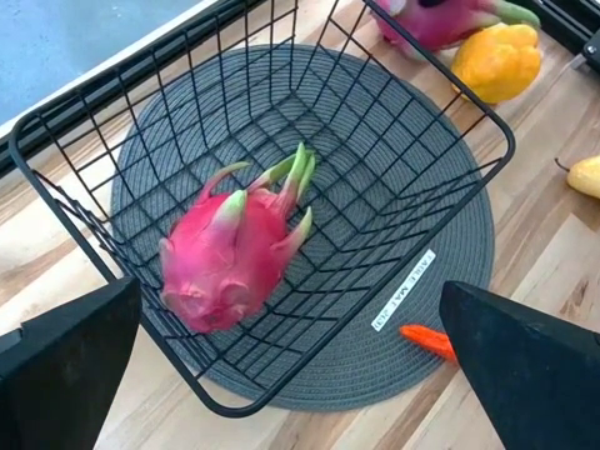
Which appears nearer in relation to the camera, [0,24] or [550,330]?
[550,330]

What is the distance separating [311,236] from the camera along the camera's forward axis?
0.383 meters

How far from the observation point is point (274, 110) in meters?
0.422

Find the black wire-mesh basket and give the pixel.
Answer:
[111,201]

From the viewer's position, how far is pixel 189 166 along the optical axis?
0.381 m

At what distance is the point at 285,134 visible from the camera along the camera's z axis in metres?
0.415

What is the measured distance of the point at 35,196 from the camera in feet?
1.115

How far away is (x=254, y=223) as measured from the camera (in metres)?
0.288

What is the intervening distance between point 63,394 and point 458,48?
55.2 cm

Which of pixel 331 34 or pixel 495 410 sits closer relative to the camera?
pixel 495 410

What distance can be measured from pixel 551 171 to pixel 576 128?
0.078 metres

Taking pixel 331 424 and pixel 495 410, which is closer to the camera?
pixel 495 410

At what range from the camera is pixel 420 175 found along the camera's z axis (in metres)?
0.408

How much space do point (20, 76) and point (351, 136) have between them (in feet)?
4.921

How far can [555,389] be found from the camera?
76 millimetres

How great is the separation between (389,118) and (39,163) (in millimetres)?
355

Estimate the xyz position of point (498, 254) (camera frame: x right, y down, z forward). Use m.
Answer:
(0.197, 0.030, 0.425)

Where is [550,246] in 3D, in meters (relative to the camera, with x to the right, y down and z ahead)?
(0.257, 0.023, 0.441)
